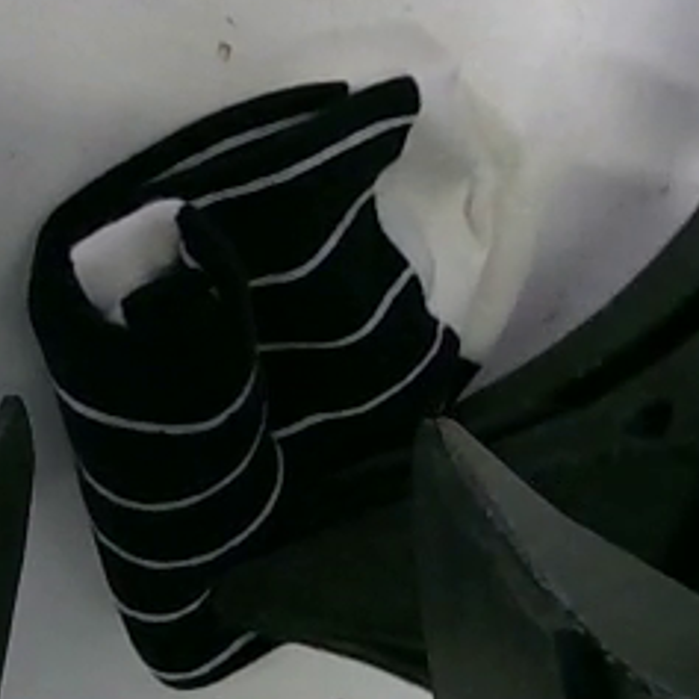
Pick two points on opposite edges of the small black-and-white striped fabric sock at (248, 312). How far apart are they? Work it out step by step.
Physical size ≈ 10.1 cm
Edge pixels: (92, 523), (417, 85)
Size in the image = √((417 − 92)² + (523 − 85)²) = 545 px
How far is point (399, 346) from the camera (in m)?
0.217
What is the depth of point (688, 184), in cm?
27.3
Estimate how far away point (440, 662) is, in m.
0.125
